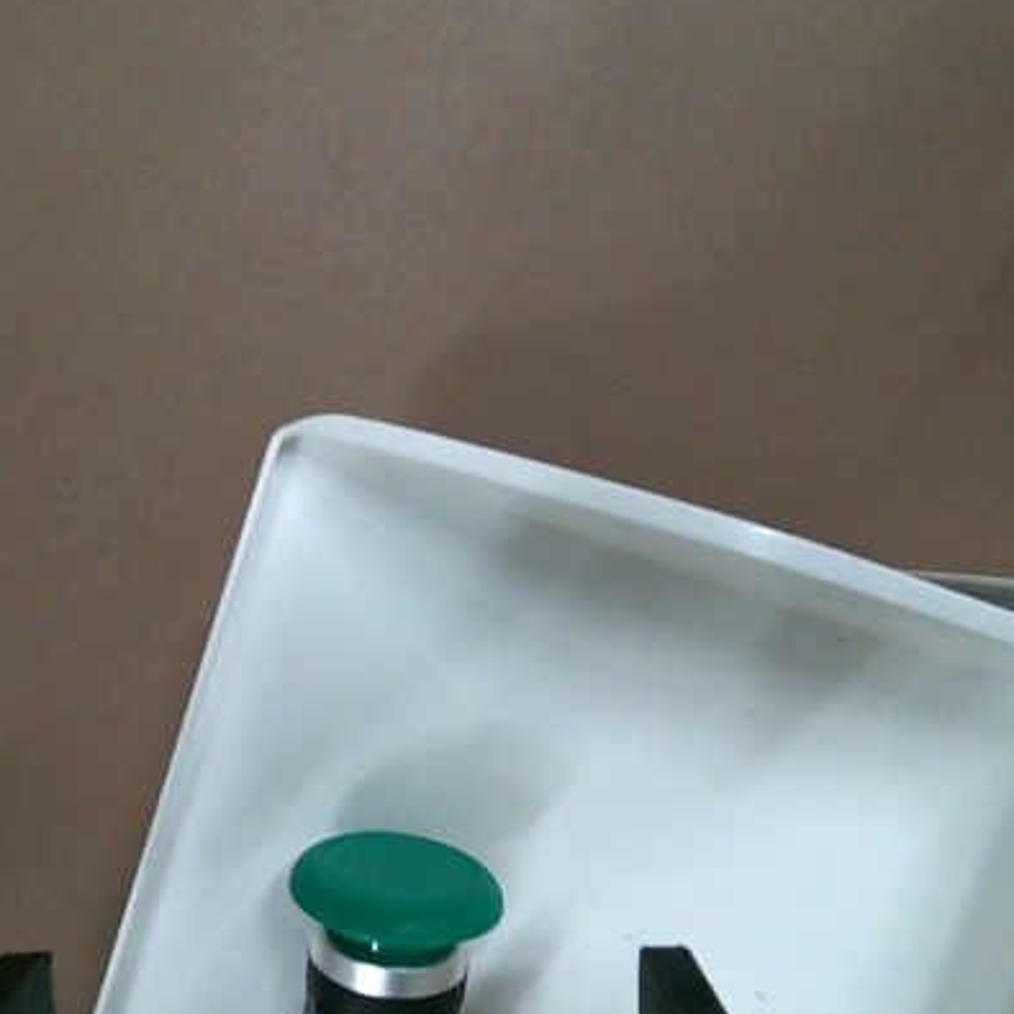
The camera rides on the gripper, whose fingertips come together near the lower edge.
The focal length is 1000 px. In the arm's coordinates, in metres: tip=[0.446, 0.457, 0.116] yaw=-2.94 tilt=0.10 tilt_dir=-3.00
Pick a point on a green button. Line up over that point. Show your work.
Green button: at (386, 971)
Where the gripper would land: (345, 960)
Error right in the image ≈ 0.007 m
Error up in the image ≈ -0.002 m
Image right, in the arm's axes = (cos(yaw), sin(yaw)) = (cos(-2.94), sin(-2.94)) = (-0.980, -0.200)
Image up, in the arm's axes = (-sin(yaw), cos(yaw)) = (0.200, -0.980)
Move = error right × image right + error up × image up = 0.007 × (-0.980, -0.200) + (-0.002) × (0.200, -0.980) = (-0.007, 0.001) m
Goal = tip + move = (0.446, 0.457) + (-0.007, 0.001) = (0.439, 0.458) m
Length of the move = √((-0.007)² + 0.001²) = 0.007 m
Lined up already (within 0.02 m)? 0.007 < 0.02, so yes
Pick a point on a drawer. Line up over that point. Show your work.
Drawer: at (435, 650)
Where the gripper would land: (345, 960)
Error right in the image ≈ 0.020 m
Error up in the image ≈ 0.047 m
Image right, in the arm's axes = (cos(yaw), sin(yaw)) = (cos(-2.94), sin(-2.94)) = (-0.980, -0.200)
Image up, in the arm's axes = (-sin(yaw), cos(yaw)) = (0.200, -0.980)
Move = error right × image right + error up × image up = 0.020 × (-0.980, -0.200) + 0.047 × (0.200, -0.980) = (-0.010, -0.050) m
Goal = tip + move = (0.446, 0.457) + (-0.010, -0.050) = (0.436, 0.407) m
Length of the move = √((-0.010)² + (-0.050)²) = 0.051 m
Lined up already (within 0.02 m)? 0.051 ≥ 0.02, so no
